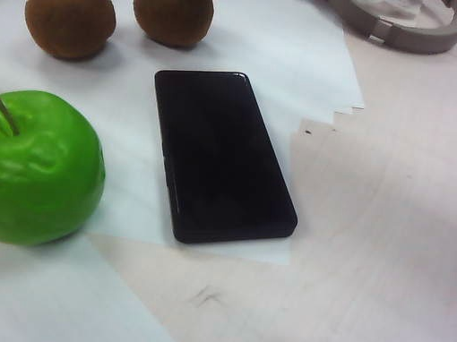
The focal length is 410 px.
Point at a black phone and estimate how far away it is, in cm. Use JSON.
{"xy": [228, 192], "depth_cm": 26.6}
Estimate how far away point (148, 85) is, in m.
0.339
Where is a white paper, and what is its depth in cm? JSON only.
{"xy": [47, 312], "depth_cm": 21.2}
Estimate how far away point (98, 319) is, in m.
0.214
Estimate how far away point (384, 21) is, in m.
0.424
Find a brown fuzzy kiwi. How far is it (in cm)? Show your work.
Pixel: (71, 29)
Opposite edges: (29, 29), (114, 29)
Size in pixels = 114 - 29 = 85 px
Actual size ≈ 6.7 cm
Distance = focal length × actual size / size in pixels = 410 × 6.7 / 85 = 32.3 cm
